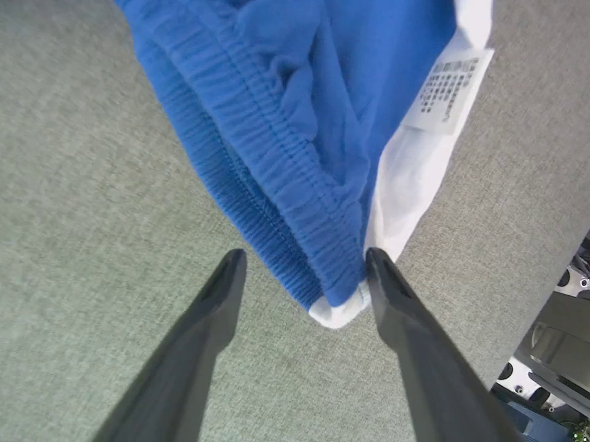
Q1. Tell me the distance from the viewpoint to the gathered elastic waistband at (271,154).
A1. 82 mm

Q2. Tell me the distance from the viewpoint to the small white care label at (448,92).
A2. 97 mm

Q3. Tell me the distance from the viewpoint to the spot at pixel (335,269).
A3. 92 mm

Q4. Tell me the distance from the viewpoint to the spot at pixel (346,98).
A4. 96 mm

